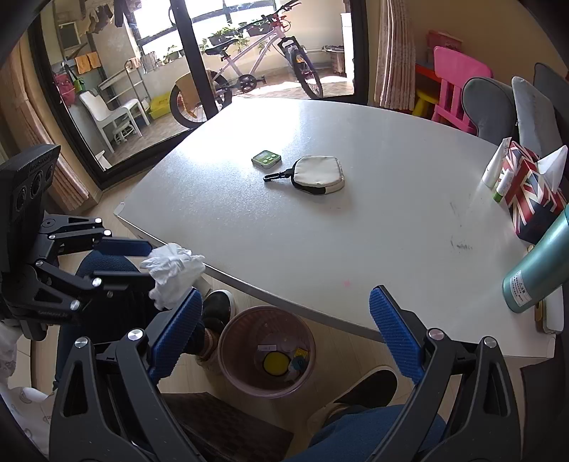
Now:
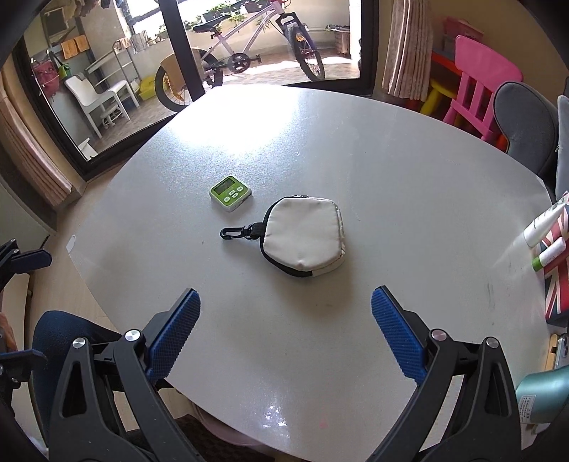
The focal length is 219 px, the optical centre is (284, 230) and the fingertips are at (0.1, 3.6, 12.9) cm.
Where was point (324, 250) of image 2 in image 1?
[331, 177]
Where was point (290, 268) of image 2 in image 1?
[311, 187]
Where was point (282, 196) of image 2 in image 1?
[302, 158]
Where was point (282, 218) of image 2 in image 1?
[304, 165]
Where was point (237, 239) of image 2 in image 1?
[275, 180]
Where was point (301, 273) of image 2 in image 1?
[318, 190]
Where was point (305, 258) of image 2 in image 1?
[320, 181]
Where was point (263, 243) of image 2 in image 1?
[293, 177]
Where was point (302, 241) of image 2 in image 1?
[318, 174]
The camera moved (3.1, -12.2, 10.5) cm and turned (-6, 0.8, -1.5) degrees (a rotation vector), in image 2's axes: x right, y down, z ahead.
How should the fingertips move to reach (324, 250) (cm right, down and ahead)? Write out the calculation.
Match in image 1: (331, 177)
Lens distortion: small
Without the rotation = (331, 177) rotated by (6, -0.8, 1.5) degrees = (331, 153)
Parallax in y = 153 − 250 = -97 px
Pixels from centre = 153 − 230 = -77 px
Depth = (focal length × move down − pixels from centre × move ahead) ÷ parallax = (219 × (-12.2) − (-77) × 10.5) ÷ (-97) = (-2671.8 − (-808.5)) ÷ (-97) = -1863.3 ÷ (-97) = 19.2 cm
Right of the camera = (x − centre x) × depth ÷ focal length = (324 − 284) × 19.2 ÷ 219 = 3.5 cm
Down from the camera = (y − centre y) × depth ÷ focal length = (250 − 230) × 19.2 ÷ 219 = 1.8 cm
From the fingertips = (right, down, depth) − fingertips = (3.5, 1.8, 19.2) − (0.1, 3.6, 12.9) = (3.4, -1.8, 6.3) cm
If I closed now, would that point be between the fingertips? no
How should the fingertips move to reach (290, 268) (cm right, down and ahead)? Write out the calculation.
Match in image 1: (311, 187)
Lens distortion: small
Without the rotation = (311, 187) rotated by (6, -0.8, 1.5) degrees = (310, 163)
Parallax in y = 163 − 268 = -105 px
Pixels from centre = 163 − 230 = -67 px
Depth = (focal length × move down − pixels from centre × move ahead) ÷ parallax = (219 × (-12.2) − (-67) × 10.5) ÷ (-105) = (-2671.8 − (-703.5)) ÷ (-105) = -1968.3 ÷ (-105) = 18.7 cm
Right of the camera = (x − centre x) × depth ÷ focal length = (290 − 284) × 18.7 ÷ 219 = 0.5 cm
Down from the camera = (y − centre y) × depth ÷ focal length = (268 − 230) × 18.7 ÷ 219 = 3.2 cm
From the fingertips = (right, down, depth) − fingertips = (0.5, 3.2, 18.7) − (0.1, 3.6, 12.9) = (0.4, -0.4, 5.8) cm
If I closed now, would that point be between the fingertips? no
